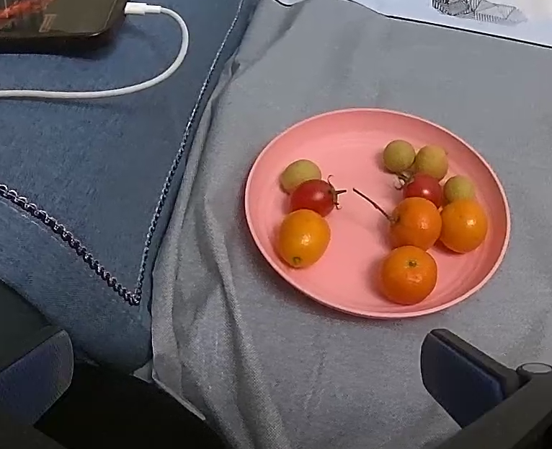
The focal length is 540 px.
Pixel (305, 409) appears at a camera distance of 31.8 centimeters.
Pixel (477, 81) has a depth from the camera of 51.8 centimeters.
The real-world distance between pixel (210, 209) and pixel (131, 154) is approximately 7.9 centimeters.
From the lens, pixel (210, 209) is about 37.7 centimeters away.
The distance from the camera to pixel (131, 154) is 31.9 centimeters.
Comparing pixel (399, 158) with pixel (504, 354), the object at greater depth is pixel (399, 158).
